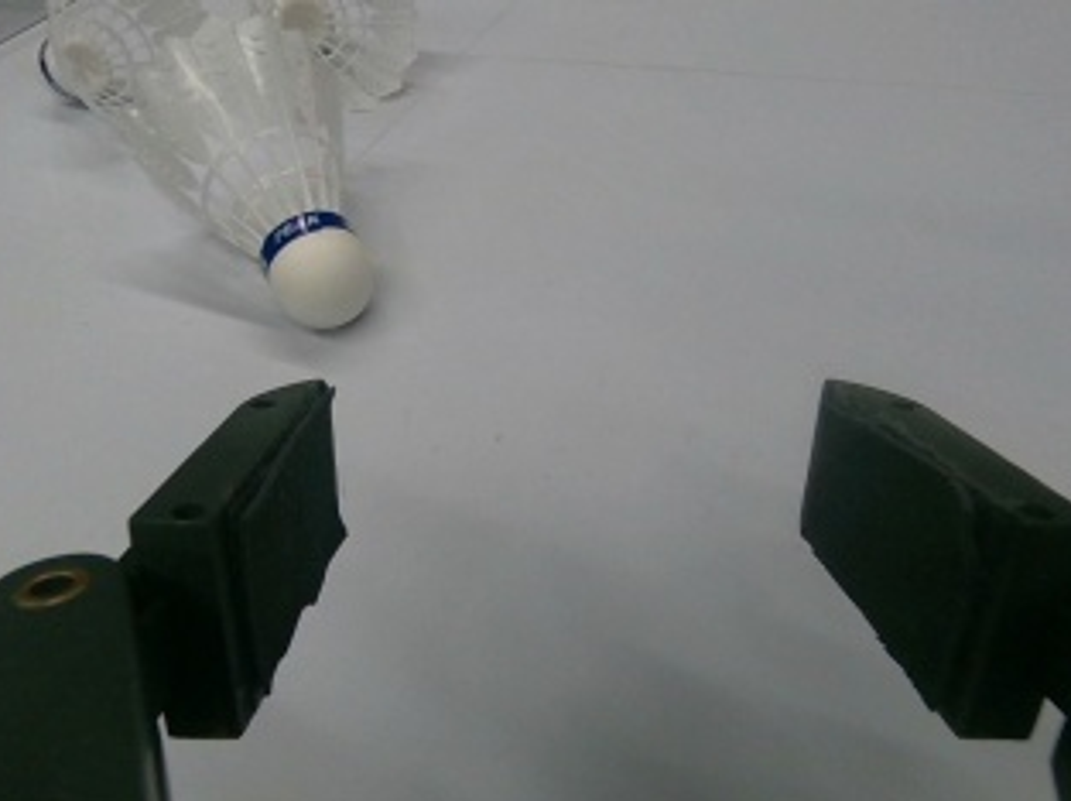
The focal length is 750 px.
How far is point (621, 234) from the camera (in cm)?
20.5
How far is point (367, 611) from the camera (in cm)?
13.9
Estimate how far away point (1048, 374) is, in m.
0.157
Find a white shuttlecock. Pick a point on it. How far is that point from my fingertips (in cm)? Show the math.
Where the fingertips would meet: pixel (570, 454), depth ≈ 11.2 cm
White shuttlecock: pixel (207, 83), depth ≈ 18.6 cm
Forward = object depth − fingertip depth = 18.6 − 11.2 = 7.4 cm
Right of the fingertips ≈ -8.6 cm
Down from the fingertips ≈ -8.9 cm
Distance = √(forward² + right² + down²) = √(7.4² + (-8.6)² + (-8.9)²) = 14.4 cm
